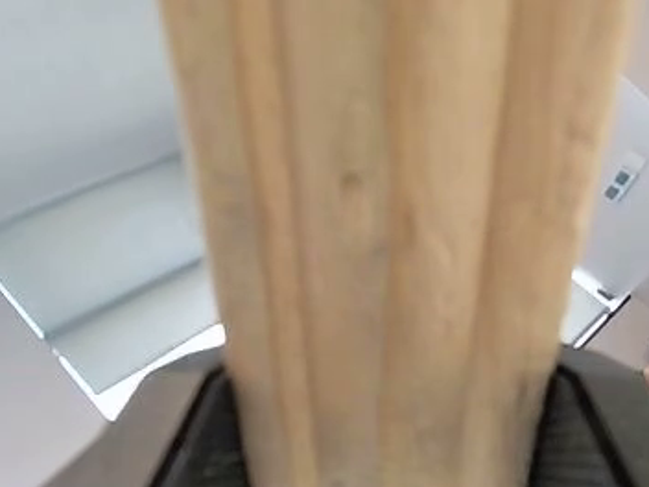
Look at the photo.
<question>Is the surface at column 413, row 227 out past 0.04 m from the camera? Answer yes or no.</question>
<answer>yes</answer>
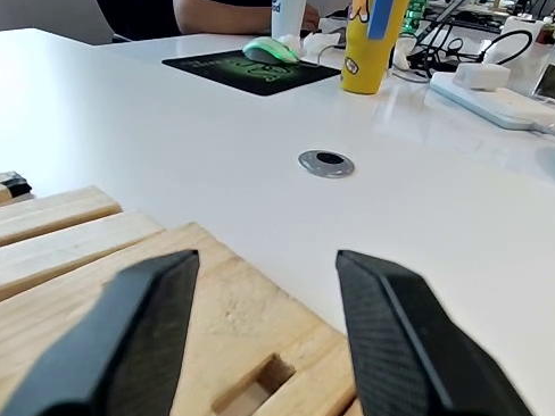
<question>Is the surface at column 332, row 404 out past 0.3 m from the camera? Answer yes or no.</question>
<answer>no</answer>
